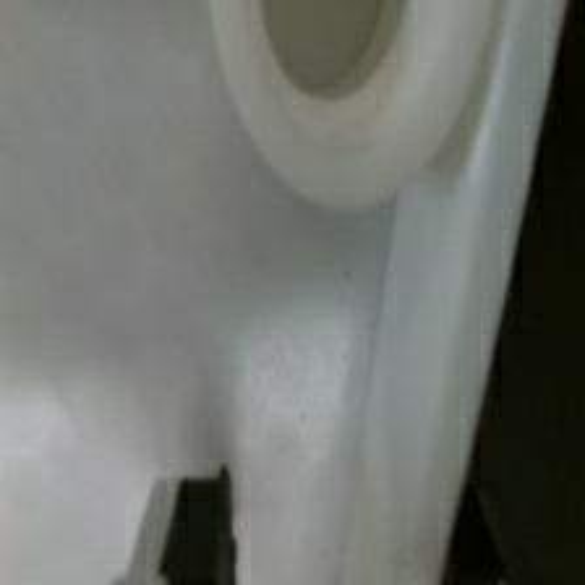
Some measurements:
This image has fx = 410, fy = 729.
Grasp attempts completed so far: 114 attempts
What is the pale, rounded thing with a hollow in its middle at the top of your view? It is a smooth, ring-like white object, but the view is too close and blurry to say exactly what it is.
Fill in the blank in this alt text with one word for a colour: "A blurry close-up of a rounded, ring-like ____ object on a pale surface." White
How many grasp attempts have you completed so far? 114 attempts
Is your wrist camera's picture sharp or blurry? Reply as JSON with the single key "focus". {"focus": "blurry"}
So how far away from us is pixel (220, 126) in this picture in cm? 7.4
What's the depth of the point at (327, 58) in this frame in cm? 7.2
